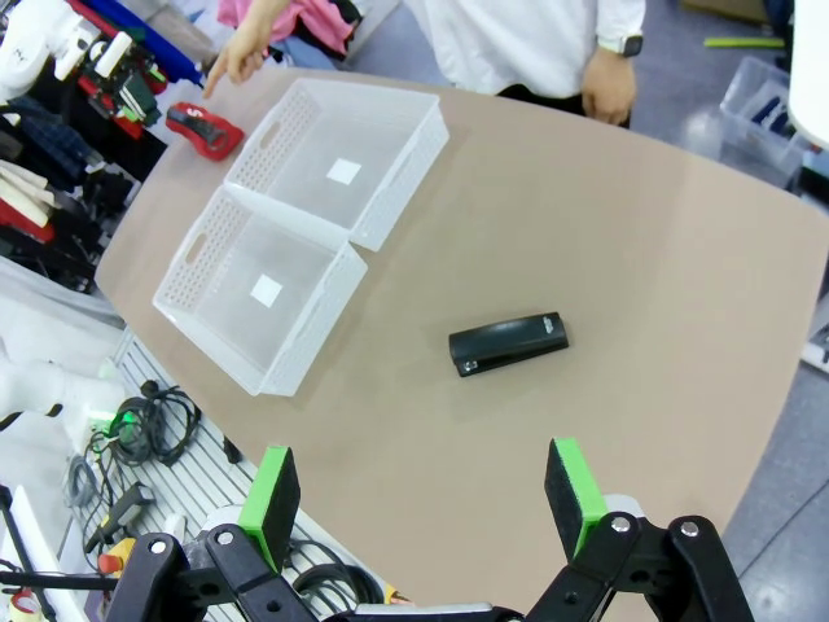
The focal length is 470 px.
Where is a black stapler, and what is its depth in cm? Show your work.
Pixel: (499, 344)
Opposite edges: (453, 356), (564, 327)
Size in the image = √((564 - 453)² + (356 - 327)²) = 115 px
Real size ≈ 11.3 cm
Distance = focal length · real size / size in the image = 470 · 11.3 / 115 = 46.2 cm
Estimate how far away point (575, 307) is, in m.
0.474
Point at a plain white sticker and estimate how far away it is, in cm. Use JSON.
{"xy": [343, 171], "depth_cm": 66.6}
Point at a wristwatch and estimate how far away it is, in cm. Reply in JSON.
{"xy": [626, 46], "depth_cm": 53.6}
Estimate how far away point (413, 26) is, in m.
2.190
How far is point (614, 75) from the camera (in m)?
0.575
